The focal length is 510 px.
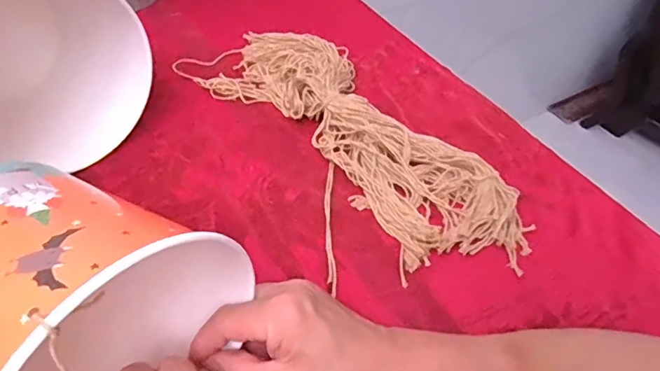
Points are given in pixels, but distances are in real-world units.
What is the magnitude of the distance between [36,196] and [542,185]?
420 millimetres

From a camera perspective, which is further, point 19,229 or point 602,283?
point 602,283

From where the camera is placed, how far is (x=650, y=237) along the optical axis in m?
0.46

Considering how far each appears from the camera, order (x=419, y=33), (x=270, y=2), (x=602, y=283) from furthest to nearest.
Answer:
(x=419, y=33)
(x=270, y=2)
(x=602, y=283)

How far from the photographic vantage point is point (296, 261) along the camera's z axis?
1.330 ft

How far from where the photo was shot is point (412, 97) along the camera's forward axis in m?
0.56

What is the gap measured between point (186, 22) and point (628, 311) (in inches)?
22.13

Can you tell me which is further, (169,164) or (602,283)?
(169,164)

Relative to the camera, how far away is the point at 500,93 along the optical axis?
1977 millimetres

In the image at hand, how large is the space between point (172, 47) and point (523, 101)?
1630mm

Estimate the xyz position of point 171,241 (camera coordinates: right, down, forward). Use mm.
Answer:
(-73, 26, 237)

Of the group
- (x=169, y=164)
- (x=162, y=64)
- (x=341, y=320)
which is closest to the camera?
(x=341, y=320)

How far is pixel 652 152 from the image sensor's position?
167.3 cm

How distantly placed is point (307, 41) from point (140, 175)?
0.810 feet

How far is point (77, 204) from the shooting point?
25.7cm

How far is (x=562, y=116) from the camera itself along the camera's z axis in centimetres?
188.9

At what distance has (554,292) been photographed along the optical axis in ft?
1.33

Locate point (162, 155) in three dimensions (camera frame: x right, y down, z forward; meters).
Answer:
(-0.154, -0.028, 0.471)

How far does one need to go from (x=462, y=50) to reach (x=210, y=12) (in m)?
1.45

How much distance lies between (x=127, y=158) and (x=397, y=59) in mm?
331

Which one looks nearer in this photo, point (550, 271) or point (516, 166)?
point (550, 271)

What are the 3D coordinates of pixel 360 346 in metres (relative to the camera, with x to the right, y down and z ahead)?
(0.018, 0.094, 0.300)

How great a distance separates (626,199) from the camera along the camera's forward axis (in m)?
1.65
